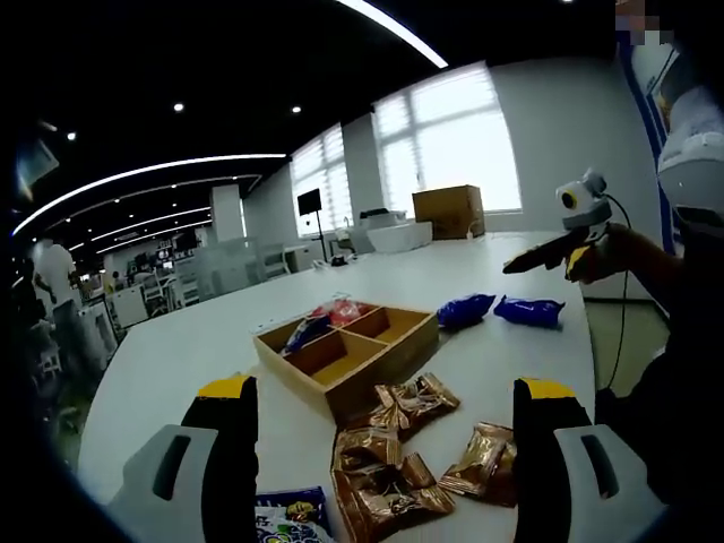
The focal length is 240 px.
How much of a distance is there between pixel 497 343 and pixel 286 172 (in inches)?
207.25

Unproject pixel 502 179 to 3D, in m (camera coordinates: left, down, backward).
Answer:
(-1.267, -0.962, -2.111)

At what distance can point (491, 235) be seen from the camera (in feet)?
5.33

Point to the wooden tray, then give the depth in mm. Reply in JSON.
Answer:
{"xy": [351, 351], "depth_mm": 328}

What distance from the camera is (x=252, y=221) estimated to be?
6086mm

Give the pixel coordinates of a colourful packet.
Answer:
(289, 520)

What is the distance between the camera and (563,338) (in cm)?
26.2

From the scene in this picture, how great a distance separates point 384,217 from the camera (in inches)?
101.42

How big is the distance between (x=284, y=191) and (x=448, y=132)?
375.3 cm

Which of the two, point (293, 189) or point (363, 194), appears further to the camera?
point (293, 189)

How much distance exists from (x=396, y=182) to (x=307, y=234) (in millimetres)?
2270

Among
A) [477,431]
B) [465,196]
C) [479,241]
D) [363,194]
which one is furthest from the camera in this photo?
[363,194]

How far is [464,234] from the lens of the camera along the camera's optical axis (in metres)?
1.66

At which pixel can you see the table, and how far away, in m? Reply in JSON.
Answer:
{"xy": [205, 339], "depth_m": 0.434}

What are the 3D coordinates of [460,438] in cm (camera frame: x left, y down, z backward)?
(-7.0, 14.7, -16.3)

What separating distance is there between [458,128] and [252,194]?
5.81 meters

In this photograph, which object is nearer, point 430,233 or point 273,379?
point 273,379

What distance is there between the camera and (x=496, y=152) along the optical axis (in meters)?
2.07

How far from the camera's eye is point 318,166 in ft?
12.89

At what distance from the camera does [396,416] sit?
0.587 ft
